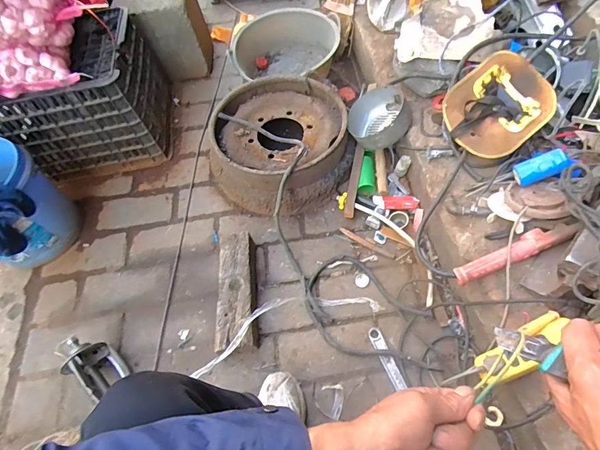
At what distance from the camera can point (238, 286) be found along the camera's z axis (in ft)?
3.104

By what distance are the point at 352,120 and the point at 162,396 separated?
96.2 cm

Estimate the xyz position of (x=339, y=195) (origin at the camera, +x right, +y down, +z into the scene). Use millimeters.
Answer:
(119, -88, 1113)

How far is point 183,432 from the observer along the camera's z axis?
1.055 ft

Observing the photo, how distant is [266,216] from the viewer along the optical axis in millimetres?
1133

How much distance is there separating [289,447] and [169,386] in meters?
0.161

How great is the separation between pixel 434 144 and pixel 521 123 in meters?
0.211

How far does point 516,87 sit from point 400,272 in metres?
0.537

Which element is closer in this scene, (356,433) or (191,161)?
(356,433)

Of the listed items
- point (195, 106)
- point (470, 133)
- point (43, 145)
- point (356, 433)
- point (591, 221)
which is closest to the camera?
point (356, 433)

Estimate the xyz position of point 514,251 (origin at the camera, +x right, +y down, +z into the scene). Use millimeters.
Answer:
(444, 54, 745)

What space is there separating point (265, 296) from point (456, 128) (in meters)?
0.641

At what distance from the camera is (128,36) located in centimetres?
117.3

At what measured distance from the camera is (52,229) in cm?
111.2

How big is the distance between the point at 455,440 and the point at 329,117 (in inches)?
37.87

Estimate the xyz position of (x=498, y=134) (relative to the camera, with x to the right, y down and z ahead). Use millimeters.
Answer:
(484, -220, 878)

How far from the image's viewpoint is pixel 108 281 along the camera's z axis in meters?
1.093

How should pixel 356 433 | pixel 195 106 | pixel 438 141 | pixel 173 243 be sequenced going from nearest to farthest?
pixel 356 433, pixel 438 141, pixel 173 243, pixel 195 106

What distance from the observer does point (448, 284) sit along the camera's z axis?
3.030ft

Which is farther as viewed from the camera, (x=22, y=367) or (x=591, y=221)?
(x=22, y=367)

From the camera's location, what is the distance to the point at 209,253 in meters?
1.094

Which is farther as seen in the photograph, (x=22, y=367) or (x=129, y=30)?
(x=129, y=30)

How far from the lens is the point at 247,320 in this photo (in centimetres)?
86.6
